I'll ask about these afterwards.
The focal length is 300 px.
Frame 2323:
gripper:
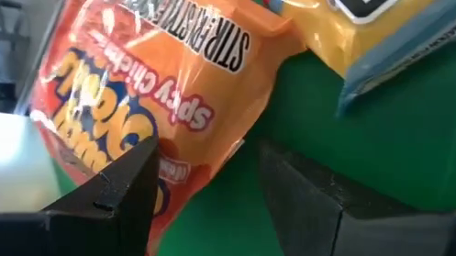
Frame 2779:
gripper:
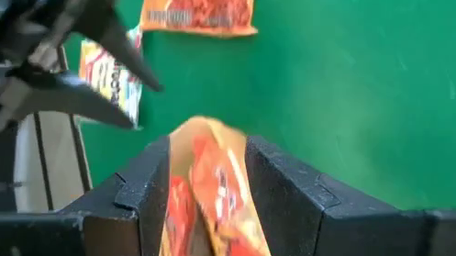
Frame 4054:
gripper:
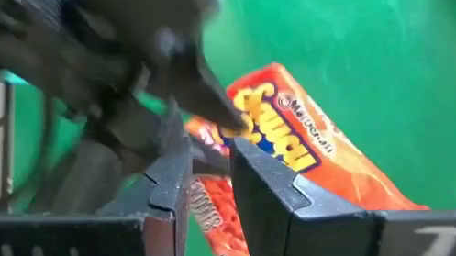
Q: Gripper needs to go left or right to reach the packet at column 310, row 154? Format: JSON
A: {"estimate": "right"}
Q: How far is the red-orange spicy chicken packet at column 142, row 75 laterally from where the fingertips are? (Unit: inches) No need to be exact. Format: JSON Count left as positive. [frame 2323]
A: {"left_in": 1}
